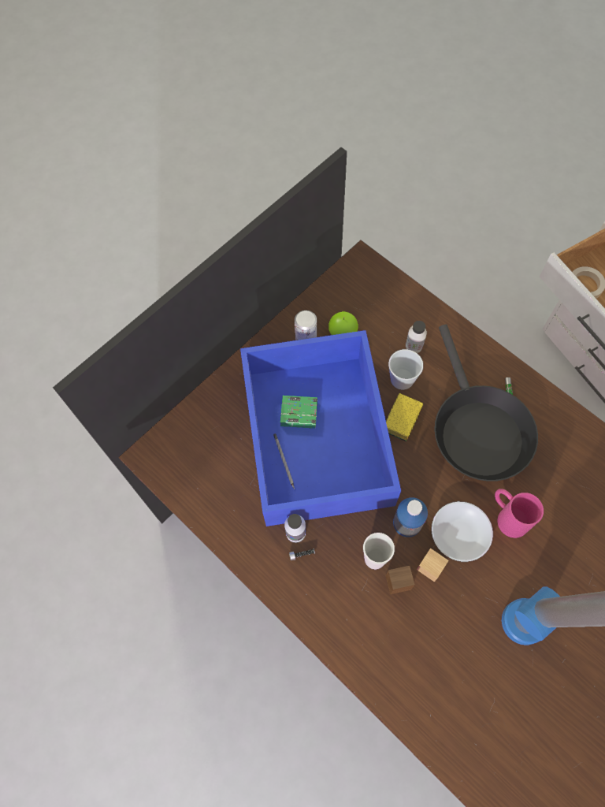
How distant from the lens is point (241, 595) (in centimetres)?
234.7

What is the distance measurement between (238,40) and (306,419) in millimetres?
2489

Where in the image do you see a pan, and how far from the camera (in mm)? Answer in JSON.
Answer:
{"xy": [484, 427], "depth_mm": 1704}

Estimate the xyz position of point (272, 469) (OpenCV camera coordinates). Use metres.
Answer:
(-0.071, 0.155, 1.672)

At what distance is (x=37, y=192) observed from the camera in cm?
305.1

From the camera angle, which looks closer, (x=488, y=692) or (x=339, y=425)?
(x=488, y=692)

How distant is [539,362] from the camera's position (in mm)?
2676

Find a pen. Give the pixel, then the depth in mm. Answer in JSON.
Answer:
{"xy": [283, 460], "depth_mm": 1673}

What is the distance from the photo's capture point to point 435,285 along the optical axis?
2822 mm

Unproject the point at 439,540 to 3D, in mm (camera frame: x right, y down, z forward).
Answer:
(305, 305, 1586)

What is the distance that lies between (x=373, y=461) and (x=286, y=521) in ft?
0.885

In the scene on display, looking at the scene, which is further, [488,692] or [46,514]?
[46,514]

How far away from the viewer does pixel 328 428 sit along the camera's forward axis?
1.712 metres

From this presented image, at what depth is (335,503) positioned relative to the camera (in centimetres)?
153.4

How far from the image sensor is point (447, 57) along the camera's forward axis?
333.1cm

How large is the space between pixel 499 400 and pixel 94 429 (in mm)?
971

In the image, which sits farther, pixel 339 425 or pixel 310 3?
pixel 310 3

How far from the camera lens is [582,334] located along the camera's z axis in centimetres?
250.1

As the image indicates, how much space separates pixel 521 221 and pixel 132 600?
2.122m
